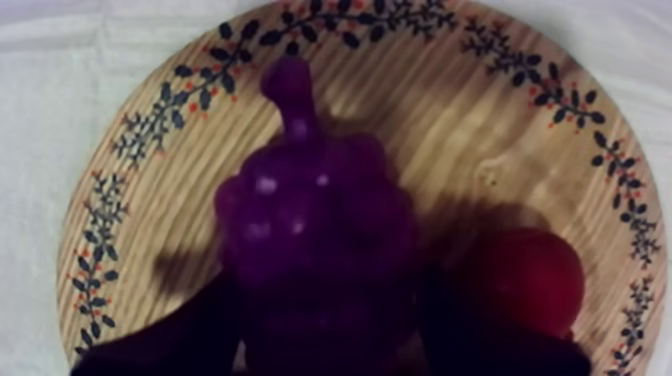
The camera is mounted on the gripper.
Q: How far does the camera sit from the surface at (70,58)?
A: Maybe 14.2 centimeters.
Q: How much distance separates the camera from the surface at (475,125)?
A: Around 14.7 centimeters.
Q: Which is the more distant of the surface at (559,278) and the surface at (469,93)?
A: The surface at (469,93) is the more distant one.
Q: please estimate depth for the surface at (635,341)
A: It's about 15.4 centimeters away.
